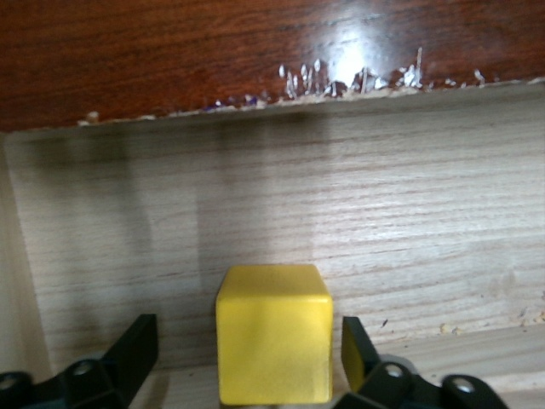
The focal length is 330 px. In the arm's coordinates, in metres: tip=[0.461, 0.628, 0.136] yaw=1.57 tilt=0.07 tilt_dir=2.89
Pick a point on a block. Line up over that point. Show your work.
Block: at (274, 333)
Where the gripper would land: (252, 325)
Offset right in the image ~ 0.010 m
Offset up in the image ~ 0.007 m (measured in the arm's xy plane; from this camera angle, the point appears below the landing spot)
Image right, in the arm's axes = (cos(yaw), sin(yaw)) = (cos(1.57), sin(1.57)) = (0.001, 1.000)
Image up, in the arm's axes = (-sin(yaw), cos(yaw)) = (-1.000, 0.001)
Move = offset right * image right + offset up * image up = 0.010 * (0.001, 1.000) + 0.007 * (-1.000, 0.001) = (-0.007, 0.010) m
Target = tip + move = (0.461, 0.628) + (-0.007, 0.010) = (0.454, 0.638) m
Distance to move = sqrt((-0.007)**2 + 0.010**2) = 0.012 m
Lined up already (within 0.02 m)? 0.012 < 0.02, so yes
